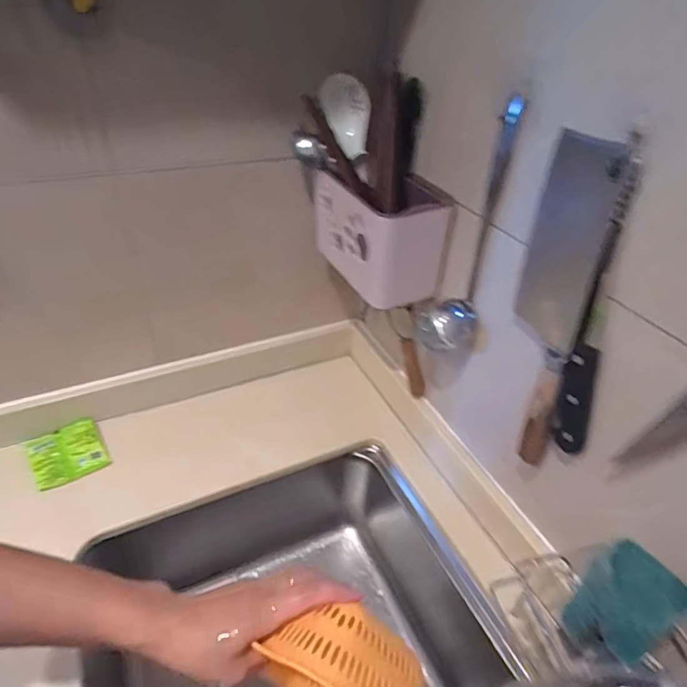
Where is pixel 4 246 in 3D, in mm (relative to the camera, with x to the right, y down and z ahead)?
(-413, -118, 595)

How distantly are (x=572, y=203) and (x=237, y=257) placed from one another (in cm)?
52.5

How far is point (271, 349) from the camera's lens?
31.34 inches

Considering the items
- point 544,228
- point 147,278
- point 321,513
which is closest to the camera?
point 544,228

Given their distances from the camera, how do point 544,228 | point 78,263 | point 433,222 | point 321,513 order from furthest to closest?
point 321,513 > point 78,263 > point 433,222 > point 544,228

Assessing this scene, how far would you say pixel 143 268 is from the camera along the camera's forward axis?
730 millimetres

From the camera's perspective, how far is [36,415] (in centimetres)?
68.2

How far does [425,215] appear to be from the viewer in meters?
0.52

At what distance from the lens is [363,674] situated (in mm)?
330

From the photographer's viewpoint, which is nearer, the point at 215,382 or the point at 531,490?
the point at 531,490

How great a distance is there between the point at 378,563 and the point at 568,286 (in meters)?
0.55

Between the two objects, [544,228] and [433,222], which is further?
[433,222]

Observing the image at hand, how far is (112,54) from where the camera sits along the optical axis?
1.693ft

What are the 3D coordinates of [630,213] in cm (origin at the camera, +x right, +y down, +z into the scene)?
(21.6, -9.8, 36.7)

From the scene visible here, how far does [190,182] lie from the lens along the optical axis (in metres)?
0.63

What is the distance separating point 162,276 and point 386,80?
432 millimetres

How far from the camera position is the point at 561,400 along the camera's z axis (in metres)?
0.46

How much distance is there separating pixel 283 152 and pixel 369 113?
0.12 metres

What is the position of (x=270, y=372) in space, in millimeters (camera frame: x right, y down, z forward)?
(-122, 49, 822)

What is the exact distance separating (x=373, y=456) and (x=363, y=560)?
18.4 centimetres

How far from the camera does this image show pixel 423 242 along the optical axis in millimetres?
546

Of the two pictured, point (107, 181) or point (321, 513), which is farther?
point (321, 513)

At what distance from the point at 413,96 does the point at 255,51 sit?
0.33 meters
